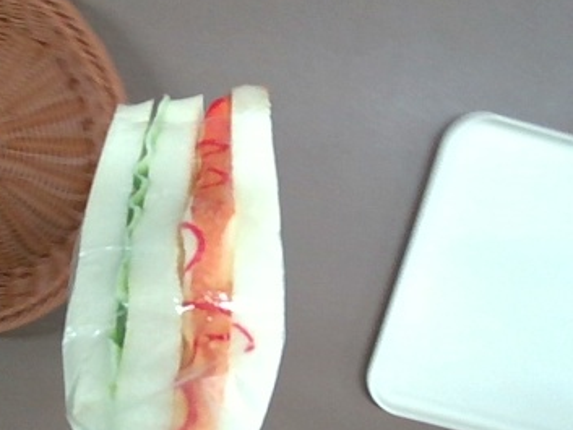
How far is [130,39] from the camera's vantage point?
0.508 meters

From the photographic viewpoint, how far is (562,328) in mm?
568

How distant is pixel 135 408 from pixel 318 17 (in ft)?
1.471

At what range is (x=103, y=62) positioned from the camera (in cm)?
45.2

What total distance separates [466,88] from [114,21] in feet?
0.951

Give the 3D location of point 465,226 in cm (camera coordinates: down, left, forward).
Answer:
(1.0, -14.8, 54.8)

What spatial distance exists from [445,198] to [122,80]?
11.18 inches

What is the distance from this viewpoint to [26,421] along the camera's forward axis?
0.537m

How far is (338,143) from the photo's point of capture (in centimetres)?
53.4

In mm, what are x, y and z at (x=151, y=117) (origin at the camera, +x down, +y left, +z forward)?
(-28, 39, 180)

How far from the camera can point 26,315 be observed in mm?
469

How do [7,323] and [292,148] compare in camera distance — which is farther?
[292,148]

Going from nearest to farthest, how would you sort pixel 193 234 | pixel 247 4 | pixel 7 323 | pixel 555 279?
1. pixel 193 234
2. pixel 7 323
3. pixel 247 4
4. pixel 555 279

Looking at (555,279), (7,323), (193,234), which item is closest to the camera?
(193,234)

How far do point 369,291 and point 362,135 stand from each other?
0.434 ft

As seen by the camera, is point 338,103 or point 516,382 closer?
point 338,103

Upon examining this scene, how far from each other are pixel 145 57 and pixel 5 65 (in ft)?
0.363

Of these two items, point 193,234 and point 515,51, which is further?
point 515,51

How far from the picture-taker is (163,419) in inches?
4.74

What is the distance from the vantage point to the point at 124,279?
0.139m

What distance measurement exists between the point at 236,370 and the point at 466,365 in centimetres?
47.5

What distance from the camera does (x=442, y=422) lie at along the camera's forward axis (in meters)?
0.567

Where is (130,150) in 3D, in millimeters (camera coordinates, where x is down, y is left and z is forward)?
(-18, 43, 170)
